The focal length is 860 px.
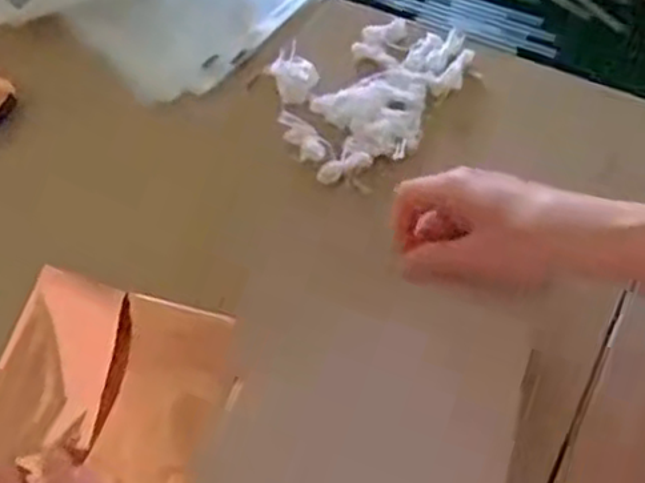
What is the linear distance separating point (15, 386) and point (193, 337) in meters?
0.10

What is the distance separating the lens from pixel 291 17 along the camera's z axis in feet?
2.02

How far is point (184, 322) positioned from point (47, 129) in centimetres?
19.3

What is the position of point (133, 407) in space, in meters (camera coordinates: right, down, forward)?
(-0.102, 0.090, 0.469)

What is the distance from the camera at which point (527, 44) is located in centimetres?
61.4

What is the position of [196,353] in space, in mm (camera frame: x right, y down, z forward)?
(-71, 63, 489)

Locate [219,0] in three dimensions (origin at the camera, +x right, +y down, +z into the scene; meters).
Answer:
(-0.076, -0.179, 0.645)

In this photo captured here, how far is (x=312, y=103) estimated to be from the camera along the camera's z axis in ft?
1.90

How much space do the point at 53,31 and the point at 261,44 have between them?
0.15 metres

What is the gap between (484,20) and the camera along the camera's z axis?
24.48 inches

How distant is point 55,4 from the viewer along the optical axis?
25.03 inches

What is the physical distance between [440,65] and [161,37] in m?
0.20

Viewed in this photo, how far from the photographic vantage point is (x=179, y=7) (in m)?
0.65

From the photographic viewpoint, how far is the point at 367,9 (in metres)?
0.63

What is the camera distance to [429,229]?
0.46 m

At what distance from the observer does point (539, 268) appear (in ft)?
1.46
